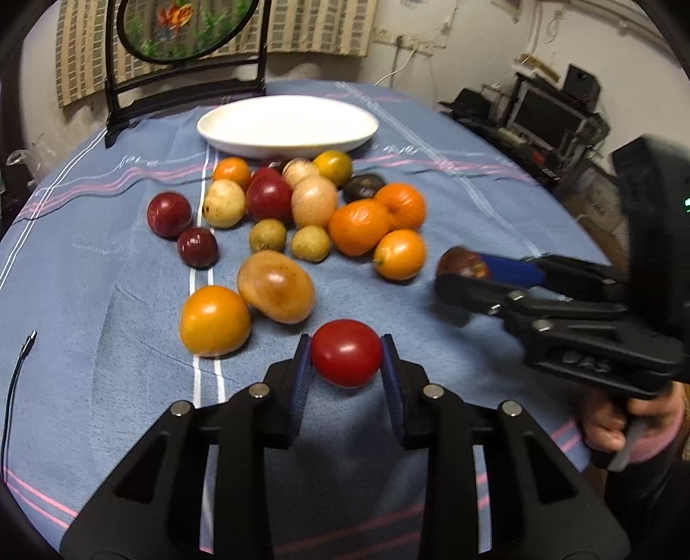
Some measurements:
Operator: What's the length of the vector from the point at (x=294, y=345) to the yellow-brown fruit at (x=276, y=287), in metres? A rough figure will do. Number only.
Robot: 0.04
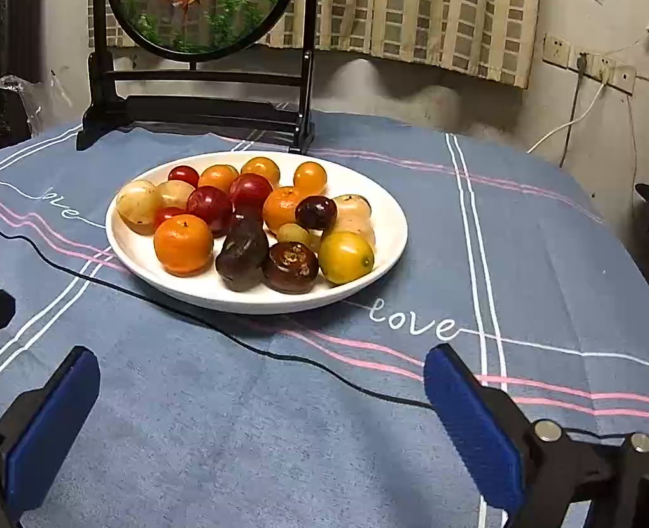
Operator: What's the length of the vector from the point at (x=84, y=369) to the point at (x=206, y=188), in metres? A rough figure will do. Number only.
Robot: 0.25
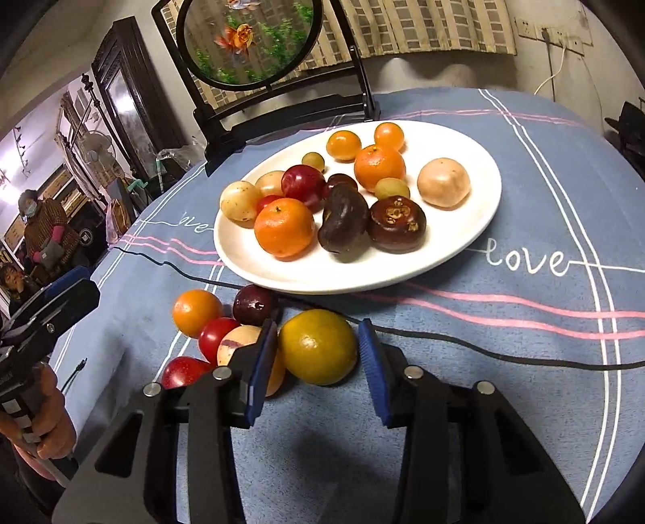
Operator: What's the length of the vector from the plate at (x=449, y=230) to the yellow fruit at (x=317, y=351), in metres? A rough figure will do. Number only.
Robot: 0.12
